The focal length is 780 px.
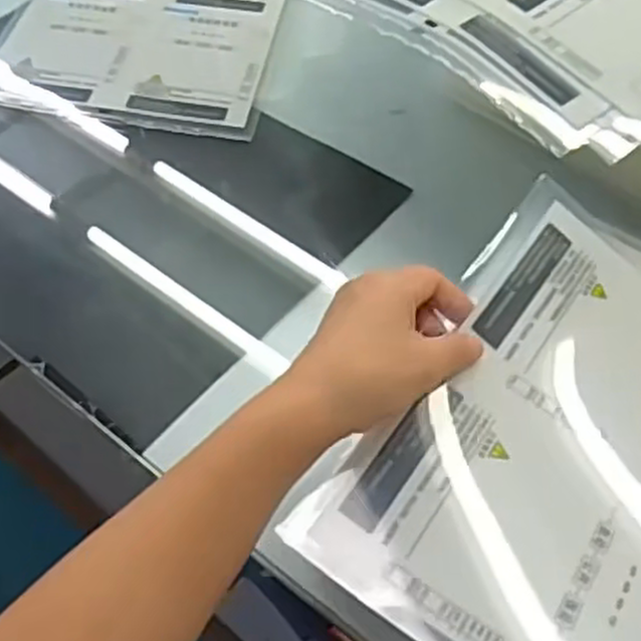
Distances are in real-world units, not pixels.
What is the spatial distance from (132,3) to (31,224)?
0.709 meters

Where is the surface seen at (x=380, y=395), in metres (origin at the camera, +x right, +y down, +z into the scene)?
(0.029, 0.036, 0.378)

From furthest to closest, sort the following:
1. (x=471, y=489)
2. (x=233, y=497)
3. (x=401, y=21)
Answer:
1. (x=471, y=489)
2. (x=401, y=21)
3. (x=233, y=497)

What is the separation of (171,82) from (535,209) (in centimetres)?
42.1

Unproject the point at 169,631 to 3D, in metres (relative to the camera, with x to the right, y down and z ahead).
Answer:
(-0.066, 0.134, 0.338)

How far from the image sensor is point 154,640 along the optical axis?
0.332m

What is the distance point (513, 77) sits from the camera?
1.739 feet

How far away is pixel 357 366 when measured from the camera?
0.375 m

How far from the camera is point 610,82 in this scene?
1.754ft

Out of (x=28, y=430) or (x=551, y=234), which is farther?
(x=28, y=430)

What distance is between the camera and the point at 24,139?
5.842 ft

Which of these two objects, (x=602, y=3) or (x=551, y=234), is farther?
(x=602, y=3)

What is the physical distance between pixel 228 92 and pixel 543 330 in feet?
1.436

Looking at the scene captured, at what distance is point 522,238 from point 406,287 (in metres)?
0.123

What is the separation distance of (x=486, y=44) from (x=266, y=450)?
1.123 ft

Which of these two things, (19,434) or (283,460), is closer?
(283,460)

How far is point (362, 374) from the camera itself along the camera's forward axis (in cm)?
37.5

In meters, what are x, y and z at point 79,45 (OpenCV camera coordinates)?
(-0.253, -0.289, 0.795)

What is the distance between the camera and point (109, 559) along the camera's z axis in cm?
32.8

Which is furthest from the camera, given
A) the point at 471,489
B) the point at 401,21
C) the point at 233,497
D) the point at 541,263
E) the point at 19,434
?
the point at 19,434

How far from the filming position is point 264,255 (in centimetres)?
147.0

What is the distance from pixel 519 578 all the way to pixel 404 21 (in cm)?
48.8

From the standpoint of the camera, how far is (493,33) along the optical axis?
1.802 feet
